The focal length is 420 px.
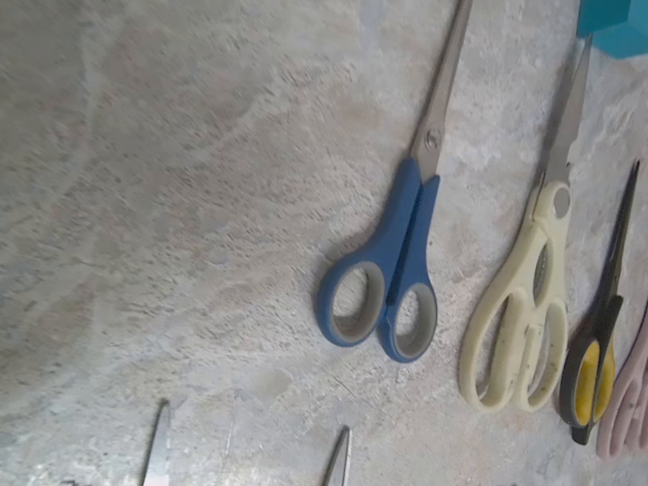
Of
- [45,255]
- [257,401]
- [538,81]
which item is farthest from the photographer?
[538,81]

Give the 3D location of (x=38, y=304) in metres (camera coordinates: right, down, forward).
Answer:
(-0.080, 0.016, 0.113)

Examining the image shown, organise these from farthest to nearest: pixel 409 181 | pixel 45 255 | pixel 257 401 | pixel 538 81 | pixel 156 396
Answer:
pixel 538 81 → pixel 409 181 → pixel 257 401 → pixel 156 396 → pixel 45 255

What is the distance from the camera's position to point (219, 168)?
5.47 inches

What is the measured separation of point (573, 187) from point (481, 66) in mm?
105

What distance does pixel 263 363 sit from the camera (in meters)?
0.15

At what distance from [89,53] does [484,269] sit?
0.19 meters

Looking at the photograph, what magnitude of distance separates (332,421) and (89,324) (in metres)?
0.10

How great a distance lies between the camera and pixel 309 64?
0.15 m

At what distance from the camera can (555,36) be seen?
0.777 ft

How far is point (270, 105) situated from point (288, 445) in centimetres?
12.1

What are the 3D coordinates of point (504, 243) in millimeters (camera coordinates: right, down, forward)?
(94, 1, 232)

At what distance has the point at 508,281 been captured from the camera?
0.23 m

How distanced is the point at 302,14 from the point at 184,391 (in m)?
0.13

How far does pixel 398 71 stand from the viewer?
178 millimetres

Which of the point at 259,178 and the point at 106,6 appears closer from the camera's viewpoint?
the point at 106,6

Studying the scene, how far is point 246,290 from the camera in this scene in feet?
0.49

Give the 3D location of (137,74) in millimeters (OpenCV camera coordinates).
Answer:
(-55, -46, 122)

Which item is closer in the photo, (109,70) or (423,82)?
(109,70)

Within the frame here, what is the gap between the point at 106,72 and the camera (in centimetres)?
11.8

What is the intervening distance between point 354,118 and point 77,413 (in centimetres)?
13.4

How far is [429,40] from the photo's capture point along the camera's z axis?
186mm
